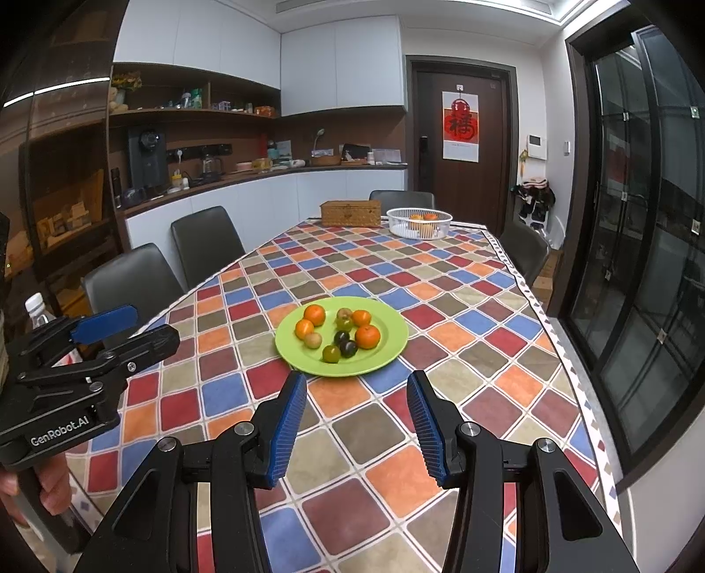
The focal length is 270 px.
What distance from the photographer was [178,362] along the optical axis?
39.8 centimetres

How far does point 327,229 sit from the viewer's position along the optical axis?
110.4cm

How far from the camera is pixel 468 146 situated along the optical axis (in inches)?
79.09

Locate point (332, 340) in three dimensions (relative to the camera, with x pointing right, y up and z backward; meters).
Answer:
(-0.041, -0.062, -0.448)

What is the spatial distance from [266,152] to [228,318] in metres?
2.305

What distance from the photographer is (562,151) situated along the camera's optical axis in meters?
1.370

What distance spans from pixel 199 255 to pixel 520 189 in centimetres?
229.5

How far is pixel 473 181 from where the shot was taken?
2.158 metres

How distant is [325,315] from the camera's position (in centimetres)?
47.8

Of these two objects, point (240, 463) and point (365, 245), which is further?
point (365, 245)

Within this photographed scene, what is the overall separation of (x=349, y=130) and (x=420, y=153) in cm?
67.4

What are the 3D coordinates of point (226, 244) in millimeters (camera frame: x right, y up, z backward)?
(-655, 296, -1238)

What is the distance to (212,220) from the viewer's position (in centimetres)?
116.9

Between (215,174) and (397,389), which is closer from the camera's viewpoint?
(397,389)

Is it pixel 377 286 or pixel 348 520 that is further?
pixel 377 286

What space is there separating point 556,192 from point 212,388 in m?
2.387

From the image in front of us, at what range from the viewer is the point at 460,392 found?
0.342 metres
